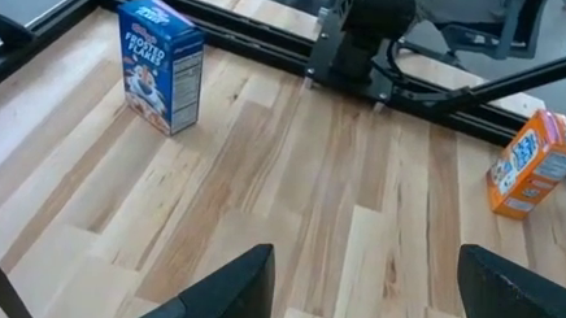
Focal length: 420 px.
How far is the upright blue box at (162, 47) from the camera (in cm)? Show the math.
Real size: about 13.6 cm
Opposite edges: (159, 1), (168, 134)
Size in the image = sqrt((168 - 159)^2 + (134 - 1)^2) = 133 px
Depth = focal length * real size / size in the image = 420 * 13.6 / 133 = 42.9 cm
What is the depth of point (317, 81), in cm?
58.6
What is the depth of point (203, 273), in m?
0.38
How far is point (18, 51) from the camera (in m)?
0.47
